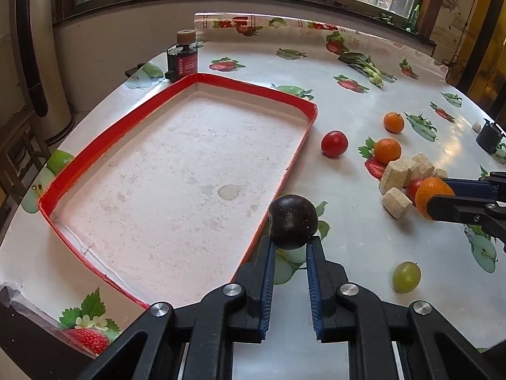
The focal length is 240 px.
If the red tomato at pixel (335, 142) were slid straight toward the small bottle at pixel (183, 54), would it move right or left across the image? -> left
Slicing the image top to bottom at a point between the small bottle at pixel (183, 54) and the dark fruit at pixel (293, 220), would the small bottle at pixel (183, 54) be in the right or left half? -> left
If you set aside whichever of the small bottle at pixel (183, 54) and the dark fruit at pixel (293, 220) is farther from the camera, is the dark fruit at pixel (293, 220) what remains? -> yes
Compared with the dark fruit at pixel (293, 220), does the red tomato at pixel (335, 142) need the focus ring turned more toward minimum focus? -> no
